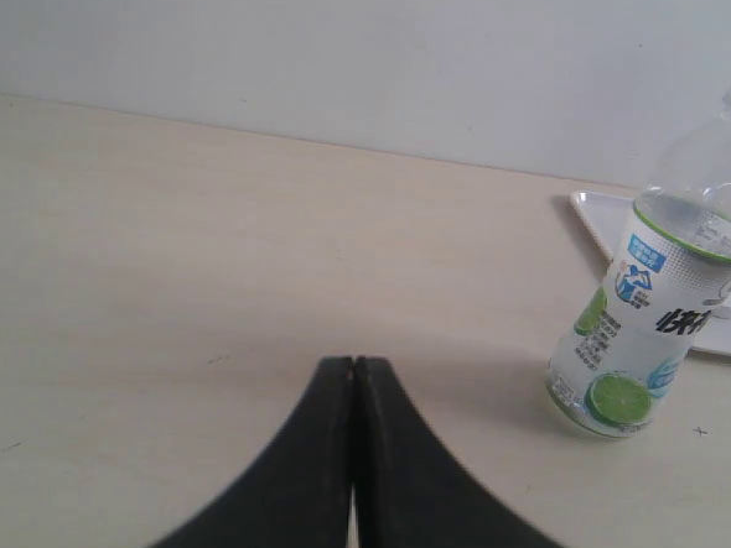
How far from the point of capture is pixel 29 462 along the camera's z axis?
30.1 cm

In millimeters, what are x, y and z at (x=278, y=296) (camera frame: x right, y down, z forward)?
(-64, 16, 443)

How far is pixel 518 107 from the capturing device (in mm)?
676

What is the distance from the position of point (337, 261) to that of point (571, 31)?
361 millimetres

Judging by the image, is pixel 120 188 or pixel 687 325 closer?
pixel 687 325

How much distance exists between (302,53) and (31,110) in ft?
0.908

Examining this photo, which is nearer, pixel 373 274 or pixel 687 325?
pixel 687 325

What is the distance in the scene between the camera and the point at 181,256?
18.00 inches

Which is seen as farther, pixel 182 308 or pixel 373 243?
pixel 373 243

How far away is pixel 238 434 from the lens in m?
0.339

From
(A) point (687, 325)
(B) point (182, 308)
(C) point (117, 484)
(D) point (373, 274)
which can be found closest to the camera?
(C) point (117, 484)

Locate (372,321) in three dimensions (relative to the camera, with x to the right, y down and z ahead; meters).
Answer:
(0.005, 0.034, 0.442)

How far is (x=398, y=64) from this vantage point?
633 millimetres

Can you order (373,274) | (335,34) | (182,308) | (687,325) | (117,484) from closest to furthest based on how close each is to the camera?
(117,484)
(687,325)
(182,308)
(373,274)
(335,34)

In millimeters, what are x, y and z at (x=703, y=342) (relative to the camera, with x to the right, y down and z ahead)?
(271, 54, 505)

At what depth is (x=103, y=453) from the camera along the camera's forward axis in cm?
31.3

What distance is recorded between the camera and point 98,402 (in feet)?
1.104

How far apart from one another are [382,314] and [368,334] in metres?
0.027

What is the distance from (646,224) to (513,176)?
39.6 cm

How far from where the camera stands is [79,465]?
305 mm

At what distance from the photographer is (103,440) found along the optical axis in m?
0.318

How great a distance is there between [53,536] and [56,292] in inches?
6.84

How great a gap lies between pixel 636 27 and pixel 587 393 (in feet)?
1.424
